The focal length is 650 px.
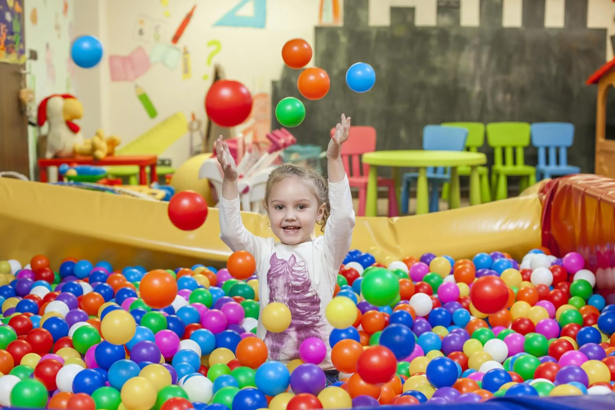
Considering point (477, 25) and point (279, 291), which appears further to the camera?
point (477, 25)

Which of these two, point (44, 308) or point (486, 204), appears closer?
point (44, 308)

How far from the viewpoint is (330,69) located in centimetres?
518

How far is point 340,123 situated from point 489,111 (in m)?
4.28

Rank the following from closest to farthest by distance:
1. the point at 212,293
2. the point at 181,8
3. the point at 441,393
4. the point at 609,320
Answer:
the point at 441,393, the point at 609,320, the point at 212,293, the point at 181,8

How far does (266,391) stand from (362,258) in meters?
1.05

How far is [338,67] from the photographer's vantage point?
5191mm

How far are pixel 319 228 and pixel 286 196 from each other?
39.6 inches

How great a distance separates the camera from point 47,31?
4266 millimetres

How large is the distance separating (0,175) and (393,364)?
2237 millimetres

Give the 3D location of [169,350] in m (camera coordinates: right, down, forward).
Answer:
(-0.33, 0.35, 1.57)

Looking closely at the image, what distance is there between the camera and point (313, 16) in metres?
5.20

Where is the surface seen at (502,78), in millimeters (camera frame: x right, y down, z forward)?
(1586, -1029, 5309)

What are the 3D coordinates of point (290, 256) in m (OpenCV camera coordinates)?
(-0.04, 0.12, 1.49)

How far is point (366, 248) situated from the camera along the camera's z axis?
98.2 inches

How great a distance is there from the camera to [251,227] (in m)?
2.45

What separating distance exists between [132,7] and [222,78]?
922 mm

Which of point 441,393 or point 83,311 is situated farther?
point 83,311

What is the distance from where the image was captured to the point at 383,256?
8.02ft

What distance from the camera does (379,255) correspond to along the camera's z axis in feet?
8.03

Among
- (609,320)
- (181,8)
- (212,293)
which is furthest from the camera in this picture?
(181,8)

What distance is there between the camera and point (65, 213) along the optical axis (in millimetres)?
2402

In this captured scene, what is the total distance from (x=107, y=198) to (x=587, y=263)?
172 cm
